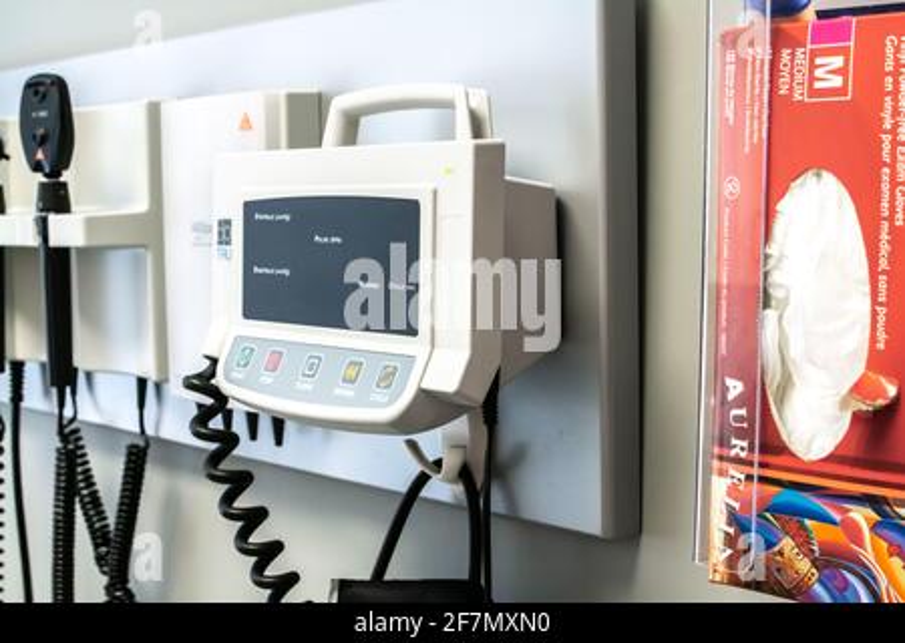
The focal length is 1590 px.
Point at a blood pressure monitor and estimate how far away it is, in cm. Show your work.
Position in the image: (373, 272)
Opposite edges: (236, 400), (501, 143)
Apparent size = sqrt((501 - 236)^2 + (400 - 143)^2) = 369 px
Actual size ≈ 21.6 cm
Depth = focal length * actual size / apparent size = 1590 * 21.6 / 369 = 93.1 cm
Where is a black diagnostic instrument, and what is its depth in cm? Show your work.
Position in the image: (51, 199)
Opposite edges: (43, 75), (63, 396)
Apparent size = sqrt((63 - 43)^2 + (396 - 75)^2) = 322 px
Actual size ≈ 24.1 cm
Depth = focal length * actual size / apparent size = 1590 * 24.1 / 322 = 119.0 cm
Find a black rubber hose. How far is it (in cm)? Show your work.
Position in the image: (236, 487)
Opposite edges: (196, 374), (278, 601)
Apparent size = sqrt((278 - 196)^2 + (601 - 374)^2) = 241 px
Actual size ≈ 16.0 cm
Depth = focal length * actual size / apparent size = 1590 * 16.0 / 241 = 105.6 cm
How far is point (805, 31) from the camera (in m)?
0.858
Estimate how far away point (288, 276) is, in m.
0.969
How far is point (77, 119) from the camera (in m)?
1.227
